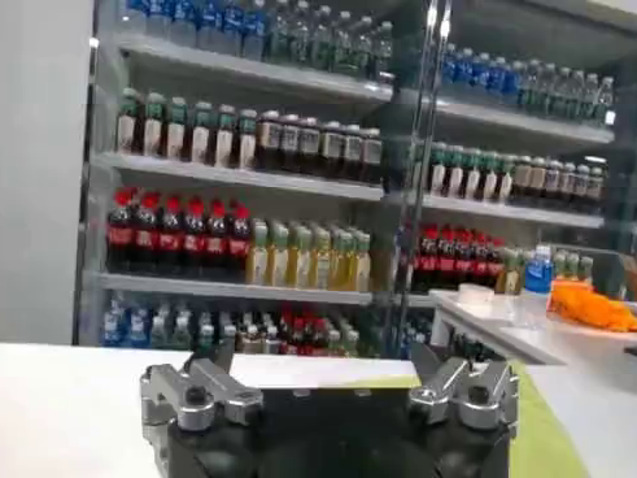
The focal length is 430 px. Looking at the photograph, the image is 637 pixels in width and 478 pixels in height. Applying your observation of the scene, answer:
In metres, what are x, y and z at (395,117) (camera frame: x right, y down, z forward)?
(0.258, -0.413, 1.477)

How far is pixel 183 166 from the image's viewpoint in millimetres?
1284

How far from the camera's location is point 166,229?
1303 mm

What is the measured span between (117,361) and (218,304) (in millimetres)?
987

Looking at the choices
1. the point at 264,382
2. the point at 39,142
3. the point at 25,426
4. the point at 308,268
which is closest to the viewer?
the point at 25,426

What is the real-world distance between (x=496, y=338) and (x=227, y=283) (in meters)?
0.778

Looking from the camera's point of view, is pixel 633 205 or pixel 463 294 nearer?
pixel 463 294

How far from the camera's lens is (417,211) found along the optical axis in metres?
1.394

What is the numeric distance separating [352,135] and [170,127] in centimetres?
59.5

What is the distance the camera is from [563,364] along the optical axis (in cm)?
86.3

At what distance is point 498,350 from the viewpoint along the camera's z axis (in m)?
1.098

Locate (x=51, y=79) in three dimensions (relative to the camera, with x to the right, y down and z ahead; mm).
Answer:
(-1069, -635, 1656)

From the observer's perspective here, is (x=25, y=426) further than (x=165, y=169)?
No

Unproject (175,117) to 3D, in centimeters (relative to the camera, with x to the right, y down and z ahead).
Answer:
(-44.2, -37.5, 130.6)

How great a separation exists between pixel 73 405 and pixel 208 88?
1.338 m

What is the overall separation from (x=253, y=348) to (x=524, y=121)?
51.00 inches

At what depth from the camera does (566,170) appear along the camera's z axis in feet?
5.672

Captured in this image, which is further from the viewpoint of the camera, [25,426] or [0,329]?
[0,329]

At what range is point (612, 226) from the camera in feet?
5.780

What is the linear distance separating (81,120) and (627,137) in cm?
223.2

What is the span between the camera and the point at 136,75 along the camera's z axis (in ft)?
4.970

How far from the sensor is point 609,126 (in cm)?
180.8

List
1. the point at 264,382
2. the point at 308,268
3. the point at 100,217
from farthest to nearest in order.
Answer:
the point at 308,268, the point at 100,217, the point at 264,382
